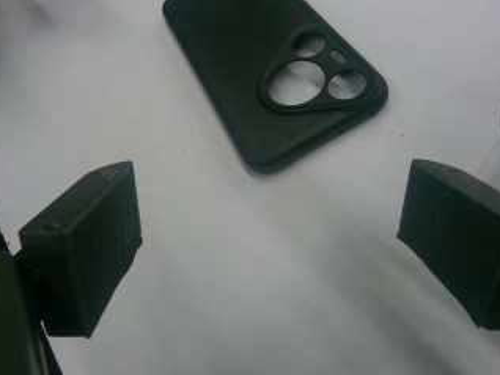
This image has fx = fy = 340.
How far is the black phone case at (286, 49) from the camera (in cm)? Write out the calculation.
Actual span ≈ 7.4 cm
Endpoints: (208, 92), (329, 26)
Span in pixels = √((329 - 208)² + (92 - 26)²) = 138 px
Depth = focal length × actual span / span in pixels = 340 × 7.4 / 138 = 18.2 cm
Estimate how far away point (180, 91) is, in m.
0.209
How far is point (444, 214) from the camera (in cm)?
8.5
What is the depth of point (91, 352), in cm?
15.6
